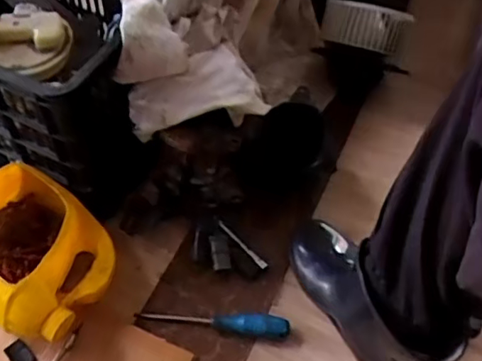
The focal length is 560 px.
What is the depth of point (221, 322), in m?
0.708
